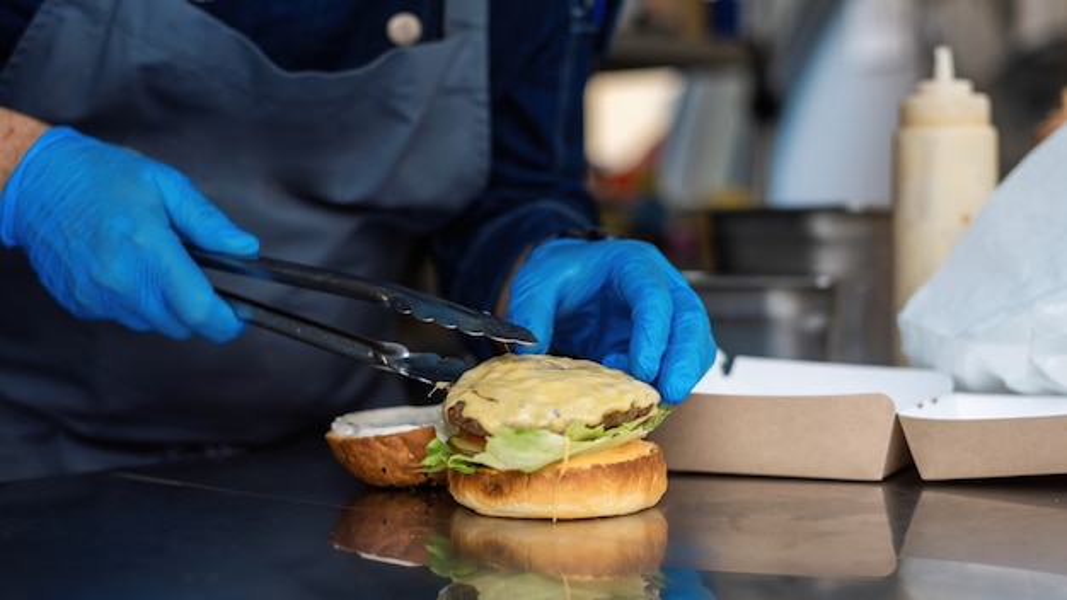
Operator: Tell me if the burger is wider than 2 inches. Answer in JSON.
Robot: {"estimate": true}
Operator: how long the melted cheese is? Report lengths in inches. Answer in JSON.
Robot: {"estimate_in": 4.1}
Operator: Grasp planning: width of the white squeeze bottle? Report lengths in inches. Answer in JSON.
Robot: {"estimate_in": 2.5}
